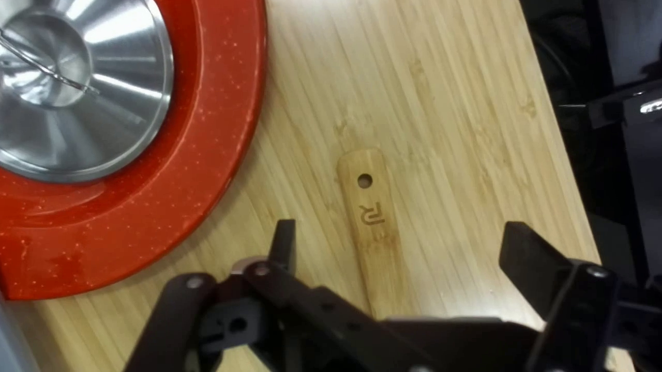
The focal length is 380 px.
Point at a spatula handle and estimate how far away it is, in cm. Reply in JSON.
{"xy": [375, 232], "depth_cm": 20.8}
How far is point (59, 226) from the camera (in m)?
0.198
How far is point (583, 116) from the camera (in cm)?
27.2
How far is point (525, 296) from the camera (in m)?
0.140
